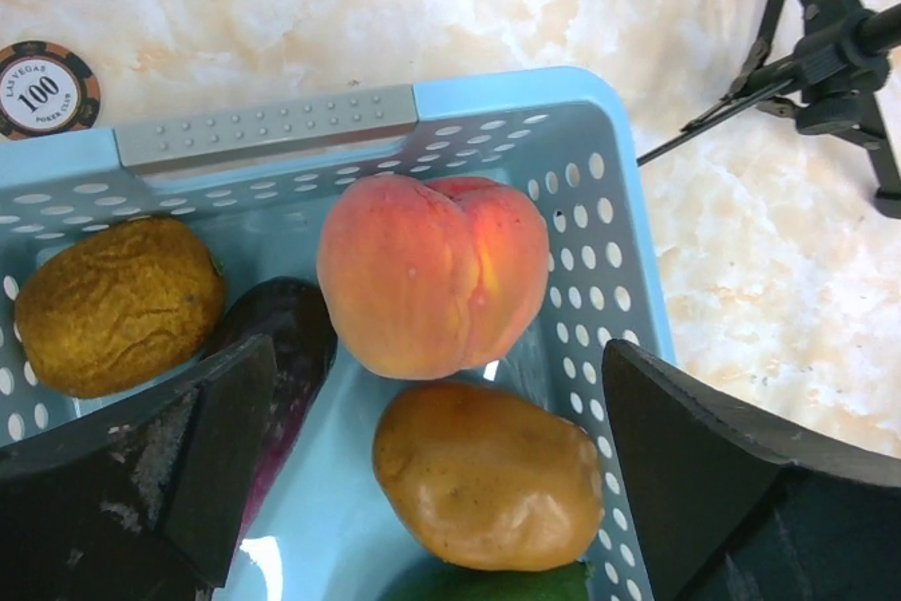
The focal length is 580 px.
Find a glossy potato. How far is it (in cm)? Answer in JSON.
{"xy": [486, 487], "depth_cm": 19.1}
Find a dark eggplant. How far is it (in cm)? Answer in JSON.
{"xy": [291, 340], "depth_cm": 19.9}
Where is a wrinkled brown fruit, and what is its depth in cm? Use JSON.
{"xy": [117, 304], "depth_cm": 18.1}
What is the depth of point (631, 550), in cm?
22.2
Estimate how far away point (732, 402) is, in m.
0.099
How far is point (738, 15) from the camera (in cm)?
28.4
